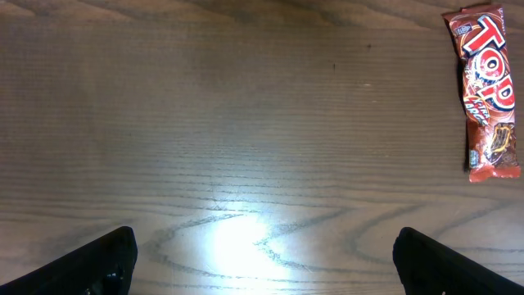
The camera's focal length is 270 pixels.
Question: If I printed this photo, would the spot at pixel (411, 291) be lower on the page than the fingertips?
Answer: yes

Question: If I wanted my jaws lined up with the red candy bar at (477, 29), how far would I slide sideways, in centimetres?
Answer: right: 19.6cm

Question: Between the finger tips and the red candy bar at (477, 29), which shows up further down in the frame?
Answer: the finger tips

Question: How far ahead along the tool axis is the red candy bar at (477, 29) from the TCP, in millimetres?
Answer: 195mm

